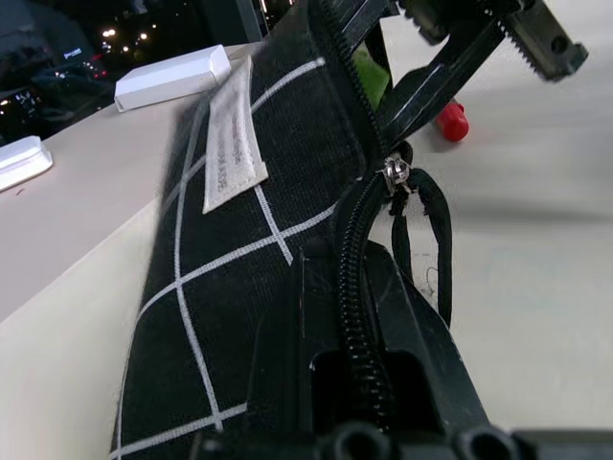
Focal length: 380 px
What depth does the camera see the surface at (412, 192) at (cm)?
10.6 centimetres
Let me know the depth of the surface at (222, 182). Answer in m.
0.124 metres
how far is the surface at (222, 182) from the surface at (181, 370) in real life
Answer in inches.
2.4 inches
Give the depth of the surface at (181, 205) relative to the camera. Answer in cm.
13.5 centimetres
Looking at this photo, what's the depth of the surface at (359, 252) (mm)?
77 millimetres
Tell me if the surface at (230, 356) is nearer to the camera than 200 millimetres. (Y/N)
Y
